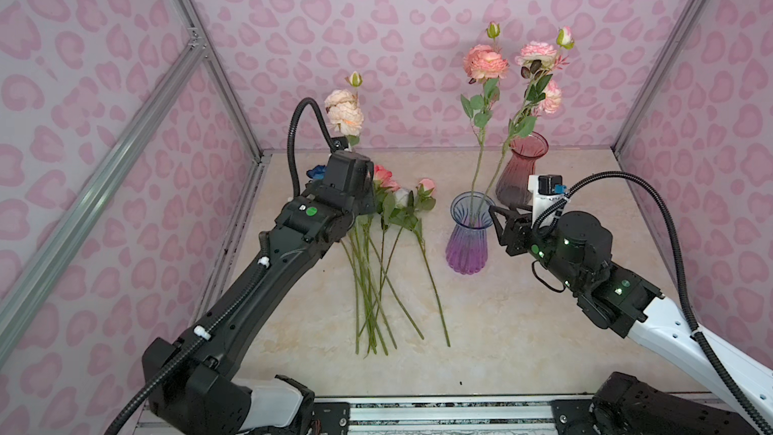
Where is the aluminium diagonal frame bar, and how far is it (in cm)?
(76, 223), 58.9 cm
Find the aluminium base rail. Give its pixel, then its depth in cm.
(397, 425), 76.4 cm
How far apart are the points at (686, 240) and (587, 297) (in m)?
0.630
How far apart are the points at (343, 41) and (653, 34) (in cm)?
79.7
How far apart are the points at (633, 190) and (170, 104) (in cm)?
126.6
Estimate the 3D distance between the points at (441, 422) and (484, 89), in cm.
67.3
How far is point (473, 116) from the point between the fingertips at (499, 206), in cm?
18.8
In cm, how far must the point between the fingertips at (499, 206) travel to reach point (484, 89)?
23.4
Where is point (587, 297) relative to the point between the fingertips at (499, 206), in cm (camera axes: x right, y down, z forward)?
8.3, 11.7, -18.9
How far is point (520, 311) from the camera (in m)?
0.895
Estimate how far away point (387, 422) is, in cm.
76.4
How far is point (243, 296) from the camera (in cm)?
44.7
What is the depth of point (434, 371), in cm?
81.4
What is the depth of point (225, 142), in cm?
111.2
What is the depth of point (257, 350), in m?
0.842
